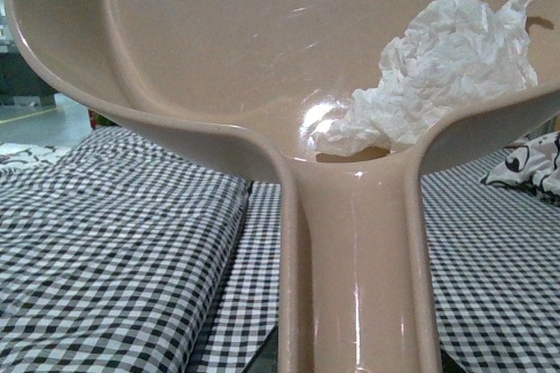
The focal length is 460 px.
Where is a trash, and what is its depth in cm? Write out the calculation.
Location: (433, 74)
Endpoints: (302, 131), (525, 23)
Span in pixels = √((525 − 302)² + (131 − 23)²) = 248 px
Real span ≈ 8.6 cm
Distance from the camera = focal length × real span ÷ span in pixels = 460 × 8.6 ÷ 248 = 16.0 cm
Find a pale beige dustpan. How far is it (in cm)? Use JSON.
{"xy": [228, 57], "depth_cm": 18.3}
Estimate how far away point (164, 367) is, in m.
0.433
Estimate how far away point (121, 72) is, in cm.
18.3
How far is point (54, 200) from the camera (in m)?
0.796
